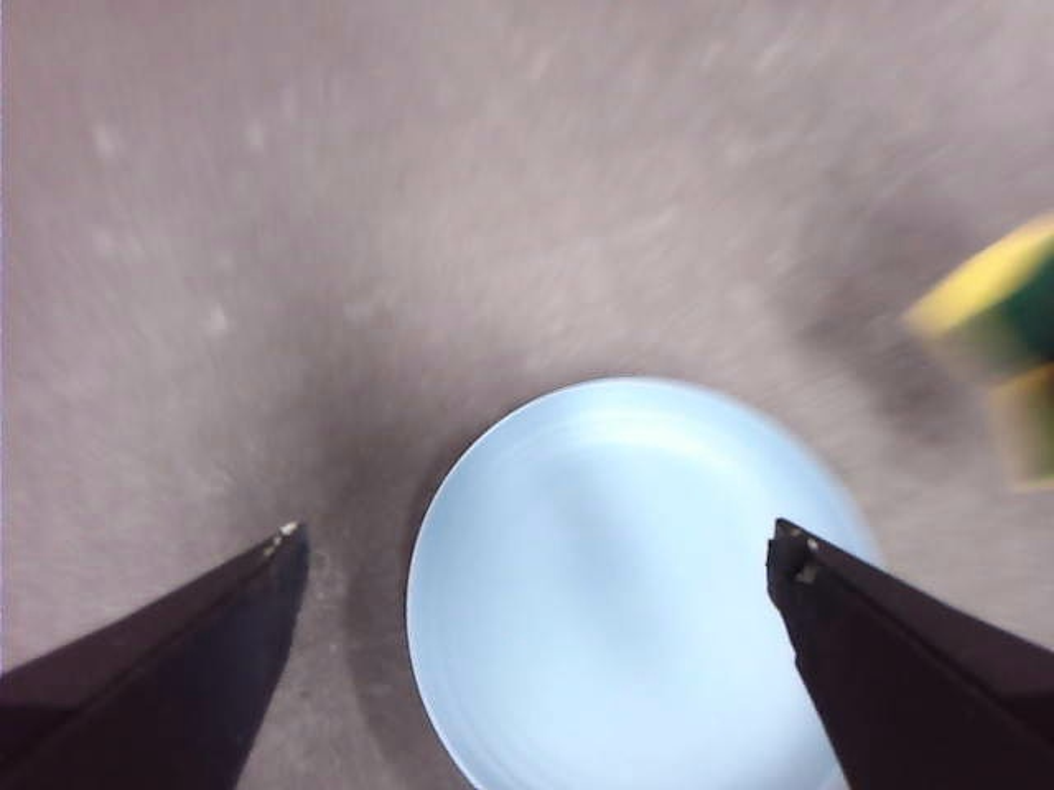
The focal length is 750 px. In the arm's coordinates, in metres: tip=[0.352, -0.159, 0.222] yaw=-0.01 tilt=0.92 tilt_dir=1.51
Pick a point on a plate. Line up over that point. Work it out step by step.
Plate: at (598, 637)
Where the gripper would land: (510, 727)
Gap right in the image: about 0.037 m
Gap up in the image: about 0.034 m
Image right, in the arm's axes = (cos(yaw), sin(yaw)) = (cos(-0.01), sin(-0.01)) = (1.000, -0.010)
Image up, in the arm's axes = (-sin(yaw), cos(yaw)) = (0.010, 1.000)
Move = gap right * image right + gap up * image up = 0.037 * (1.000, -0.010) + 0.034 * (0.010, 1.000) = (0.037, 0.034) m
Goal = tip + move = (0.352, -0.159) + (0.037, 0.034) = (0.389, -0.125) m
Distance to move = sqrt(0.037^2 + 0.034^2) = 0.050 m
Lined up before the move (within 0.02 m)? 0.050 >= 0.02, so no
